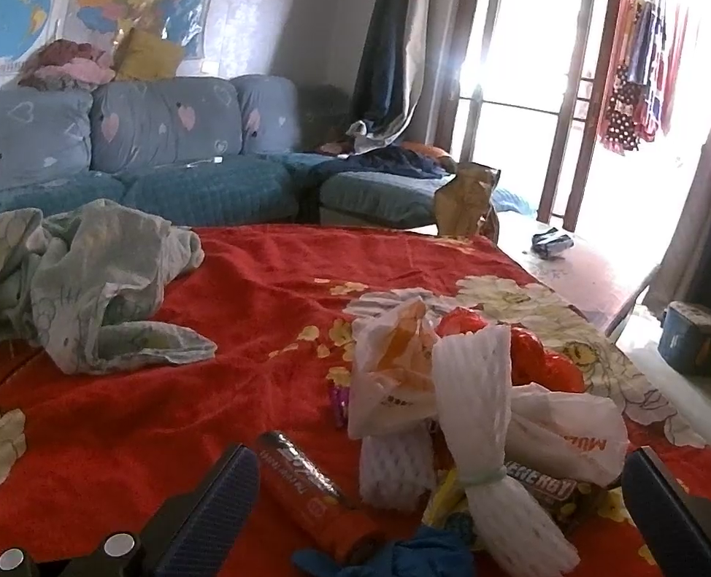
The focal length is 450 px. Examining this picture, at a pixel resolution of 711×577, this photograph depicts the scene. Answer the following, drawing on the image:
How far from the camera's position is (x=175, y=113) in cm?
234.6

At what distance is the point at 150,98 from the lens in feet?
7.389

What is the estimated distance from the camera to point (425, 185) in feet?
6.493

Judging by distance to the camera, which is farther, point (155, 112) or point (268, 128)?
point (268, 128)

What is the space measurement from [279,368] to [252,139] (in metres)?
2.670

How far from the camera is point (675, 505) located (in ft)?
0.209

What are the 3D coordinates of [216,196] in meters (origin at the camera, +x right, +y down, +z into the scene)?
(-0.641, -0.418, 1.948)

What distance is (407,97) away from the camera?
2613 mm

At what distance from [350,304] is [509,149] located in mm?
2500

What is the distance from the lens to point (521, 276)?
0.622 metres

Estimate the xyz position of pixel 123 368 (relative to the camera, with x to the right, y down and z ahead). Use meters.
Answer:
(-0.201, 0.062, 0.343)

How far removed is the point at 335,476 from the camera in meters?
0.261

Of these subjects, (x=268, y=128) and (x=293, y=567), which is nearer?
(x=293, y=567)

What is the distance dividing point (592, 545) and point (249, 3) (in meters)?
3.436

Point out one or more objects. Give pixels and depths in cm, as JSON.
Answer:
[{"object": "chocolate bar wrapper", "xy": [555, 494], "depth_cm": 19.6}, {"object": "orange tube", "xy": [317, 494], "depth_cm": 21.4}, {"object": "red flowered cloth", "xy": [79, 432], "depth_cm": 26.9}, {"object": "blue sofa", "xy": [152, 155], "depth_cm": 230.3}, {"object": "red wrapper", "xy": [540, 359], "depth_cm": 29.3}, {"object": "crumpled pale cloth", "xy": [65, 279], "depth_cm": 36.6}]

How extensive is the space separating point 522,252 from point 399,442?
3.915 ft

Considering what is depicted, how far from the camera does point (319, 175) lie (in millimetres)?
2259
